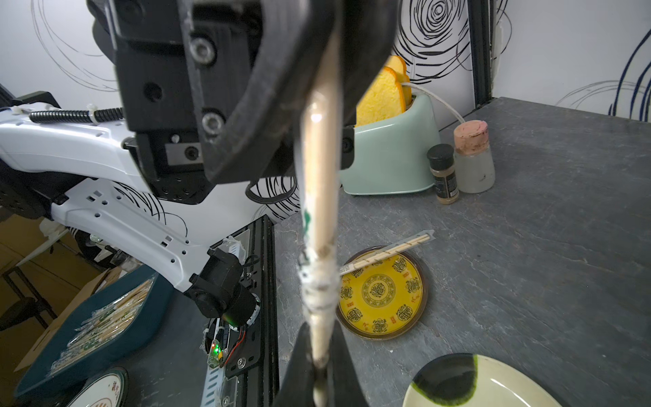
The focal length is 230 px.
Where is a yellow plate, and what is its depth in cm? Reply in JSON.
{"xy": [383, 295], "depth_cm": 36.1}
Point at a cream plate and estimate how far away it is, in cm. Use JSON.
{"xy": [462, 379], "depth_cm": 24.7}
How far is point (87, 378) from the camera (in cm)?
52.8
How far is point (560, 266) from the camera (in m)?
0.288
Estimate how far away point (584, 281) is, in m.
0.267
